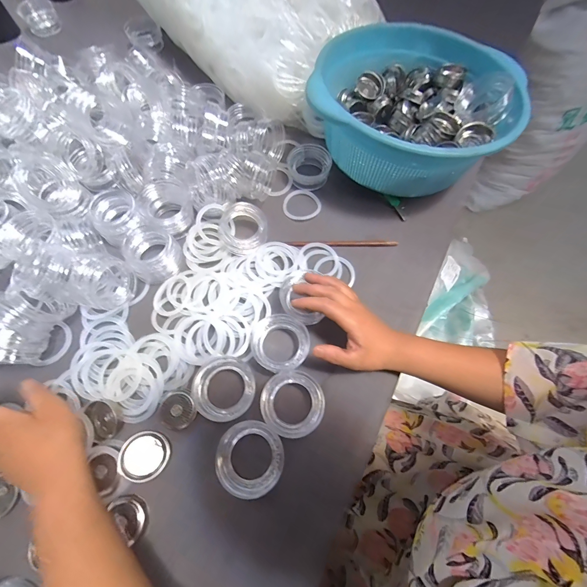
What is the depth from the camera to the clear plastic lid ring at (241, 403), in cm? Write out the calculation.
Opposite edges: (190, 390), (256, 390)
Actual span across the line of sight ≈ 7.5 cm
Span in the image = 256 - 190 = 66 px
Focal length ≈ 300 px
Distance from the camera = focal length * actual span / span in the image = 300 * 7.5 / 66 = 34.1 cm
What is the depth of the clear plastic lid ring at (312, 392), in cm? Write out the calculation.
Opposite edges: (292, 370), (292, 439)
Actual span across the line of sight ≈ 7.9 cm
Span in the image = 439 - 370 = 69 px
Distance from the camera = focal length * actual span / span in the image = 300 * 7.9 / 69 = 34.3 cm
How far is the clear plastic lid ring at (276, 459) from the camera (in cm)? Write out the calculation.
Opposite edges: (249, 420), (249, 500)
Actual span across the line of sight ≈ 8.6 cm
Span in the image = 500 - 420 = 80 px
Distance from the camera = focal length * actual span / span in the image = 300 * 8.6 / 80 = 32.2 cm
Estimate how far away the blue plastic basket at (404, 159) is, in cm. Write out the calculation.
Opposite edges: (307, 104), (530, 104)
Actual span across the line of sight ≈ 33.5 cm
Span in the image = 530 - 307 = 223 px
Distance from the camera = focal length * actual span / span in the image = 300 * 33.5 / 223 = 45.1 cm
